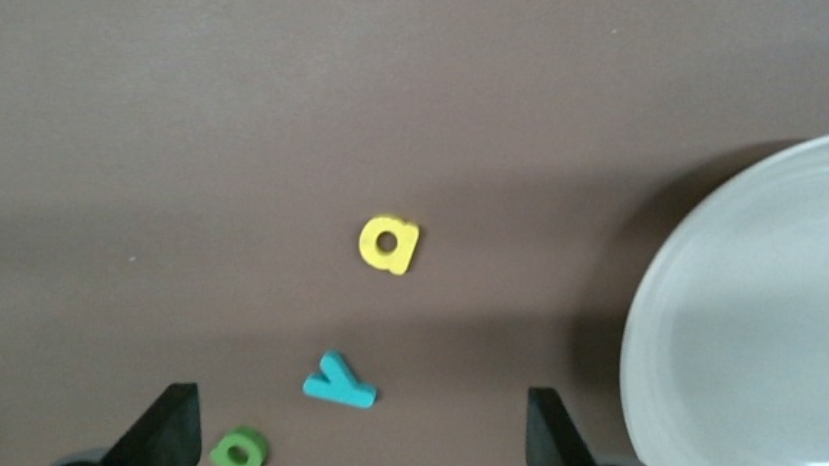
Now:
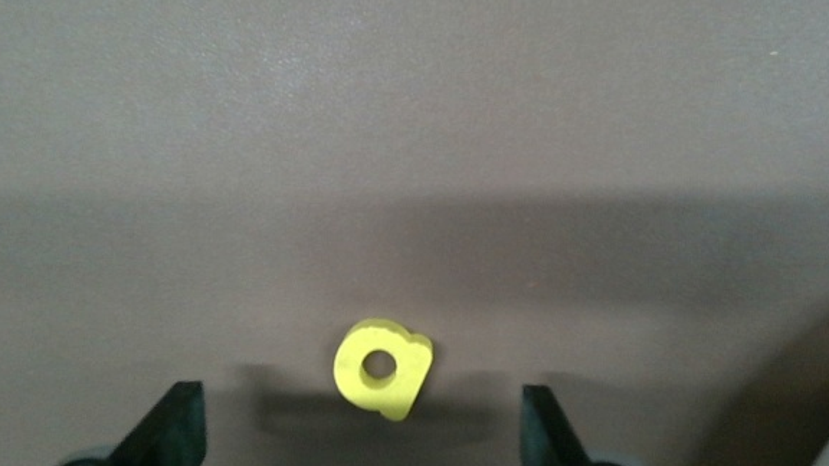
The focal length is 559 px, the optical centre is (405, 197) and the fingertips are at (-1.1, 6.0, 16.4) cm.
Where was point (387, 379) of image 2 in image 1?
[392, 249]
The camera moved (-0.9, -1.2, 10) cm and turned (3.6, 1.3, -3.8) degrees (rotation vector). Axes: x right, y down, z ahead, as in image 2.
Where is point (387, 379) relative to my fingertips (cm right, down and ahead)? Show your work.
Same point in image 1: (392, 249)
Lens distortion: small
Corrected for the turn = (392, 249) rotated by (-3.6, -1.3, 3.8) degrees = (375, 283)
Parallax in y = 283 - 379 = -96 px
Pixels from centre = 283 - 197 = 86 px
Depth = (focal length × move down - pixels from centre × move ahead) / parallax = (559 × (-1.2) - 86 × 10) / (-96) = (-670.8 - 860) / (-96) = -1530.8 / (-96) = 15.9 cm
Right of the camera = (x - centre x) × depth / focal length = (387 - 405) × 15.9 / 559 = -0.5 cm
Down from the camera = (y - centre y) × depth / focal length = (379 - 197) × 15.9 / 559 = 5.2 cm
Offset = (right, down, depth) - fingertips = (-0.5, 5.2, 15.9) - (-1.1, 6.0, 16.4) = (0.6, -0.8, -0.5) cm
Between the fingers? yes
